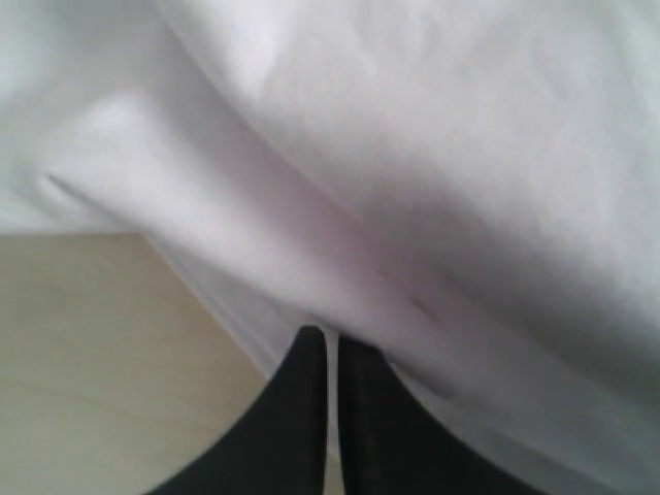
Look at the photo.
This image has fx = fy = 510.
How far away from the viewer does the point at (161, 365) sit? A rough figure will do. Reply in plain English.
Its depth is about 7 inches.

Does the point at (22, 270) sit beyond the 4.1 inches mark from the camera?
yes

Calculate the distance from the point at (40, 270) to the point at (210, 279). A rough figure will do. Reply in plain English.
I'd say 3 inches.

